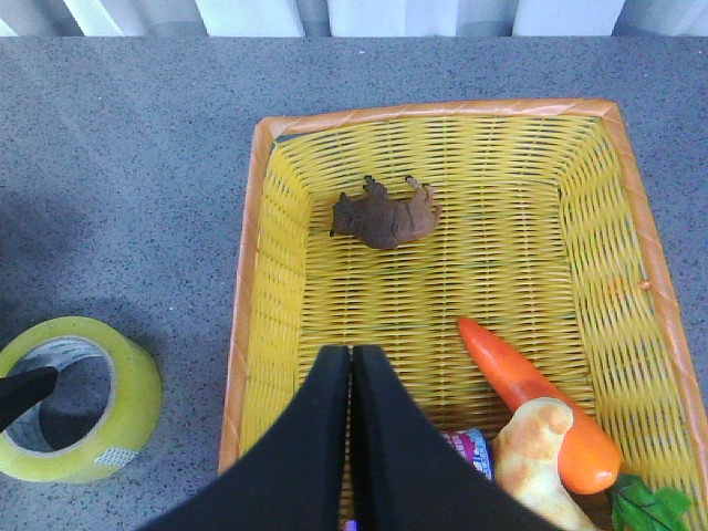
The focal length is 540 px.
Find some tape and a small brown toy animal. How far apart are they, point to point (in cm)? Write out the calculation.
Tape: pixel (60, 342), depth ≈ 40.2 cm
Small brown toy animal: pixel (382, 221), depth ≈ 43.4 cm
Difference across the image ≈ 25.4 cm
Depth difference = 43.4 - 40.2 = 3.2 cm
Distance = sqrt(difference across the image^2 + depth difference^2) = sqrt(25.4^2 + 3.2^2) = 25.6 cm
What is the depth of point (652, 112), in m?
0.503
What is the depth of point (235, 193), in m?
0.491
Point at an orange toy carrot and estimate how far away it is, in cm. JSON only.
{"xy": [589, 459], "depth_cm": 33.9}
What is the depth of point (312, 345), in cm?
41.9
